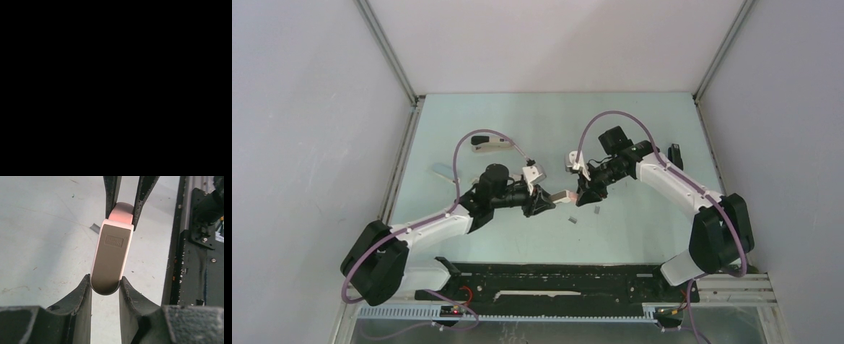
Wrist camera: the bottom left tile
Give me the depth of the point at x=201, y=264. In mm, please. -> around 351mm
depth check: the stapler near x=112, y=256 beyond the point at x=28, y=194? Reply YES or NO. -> NO
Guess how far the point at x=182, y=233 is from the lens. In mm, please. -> around 386mm
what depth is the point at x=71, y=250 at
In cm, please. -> around 29.0cm
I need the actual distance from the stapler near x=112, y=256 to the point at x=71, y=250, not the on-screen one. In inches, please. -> around 7.2in
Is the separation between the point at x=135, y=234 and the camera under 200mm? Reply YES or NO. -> NO
